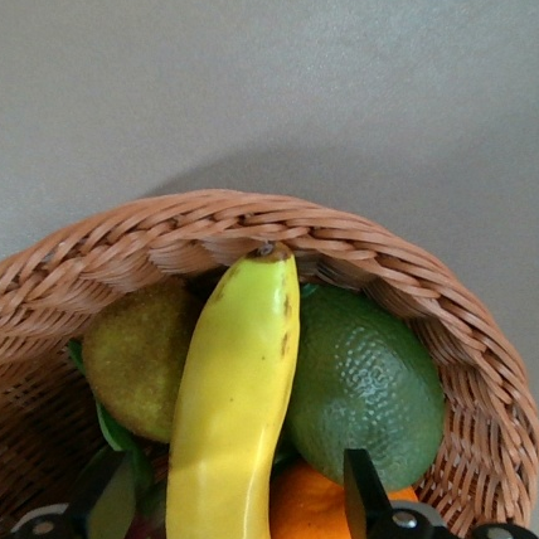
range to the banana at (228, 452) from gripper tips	1.2 centimetres.
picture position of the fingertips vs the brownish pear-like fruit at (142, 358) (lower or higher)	Lower.
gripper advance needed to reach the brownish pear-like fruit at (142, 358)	2.6 centimetres.
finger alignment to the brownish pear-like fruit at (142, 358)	Left: 3.7 centimetres and up: 3.1 centimetres.
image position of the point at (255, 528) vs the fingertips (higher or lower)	Lower.
